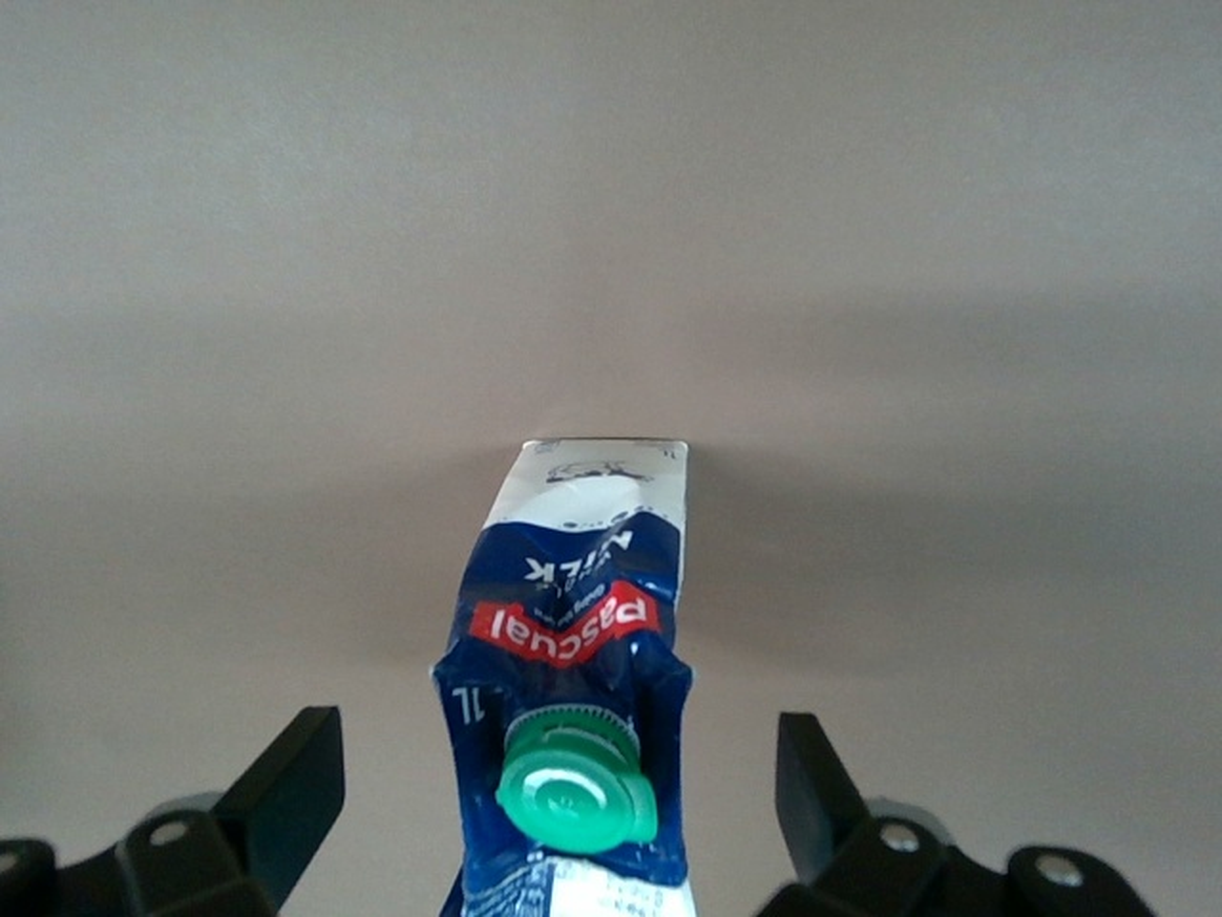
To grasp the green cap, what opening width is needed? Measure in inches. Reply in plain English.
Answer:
Around 1.2 inches across.
